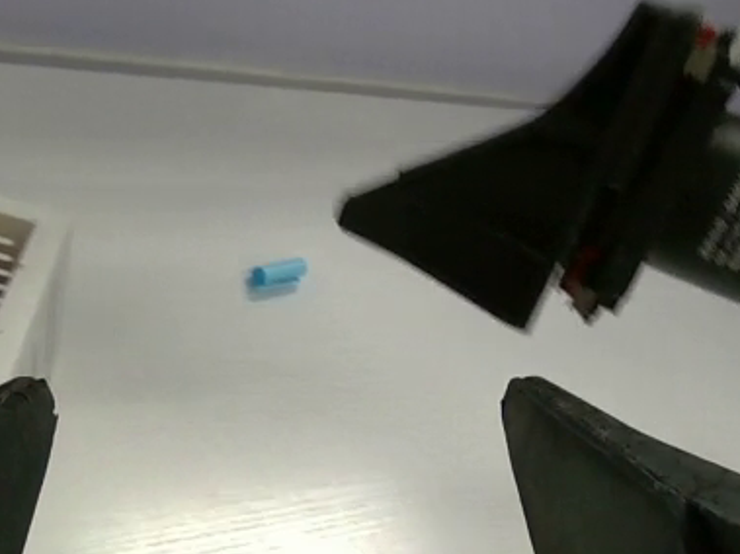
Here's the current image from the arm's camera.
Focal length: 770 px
1. How far into the scene is the spot at (414, 435), counting from the camera?
A) 540 mm
B) 1504 mm
C) 902 mm
D) 324 mm
A
2. How far into the scene is the spot at (334, 406), counting from the camera?
A) 304 mm
B) 531 mm
B
3. How far into the scene is the spot at (643, 412), counting from the camera?
A) 454 mm
B) 646 mm
B
4. How far into the scene is the spot at (660, 260), counting from the camera?
A) 457 mm
B) 148 mm
C) 84 mm
D) 260 mm
D
5. How far into the scene is the spot at (602, 6), counting from the camera?
A) 493 mm
B) 880 mm
B
6. How far into the scene is the spot at (475, 14), counting from the camera?
A) 1780 mm
B) 829 mm
B
7. depth of the spot at (344, 45)
A) 803 mm
B) 519 mm
C) 217 mm
D) 336 mm
A
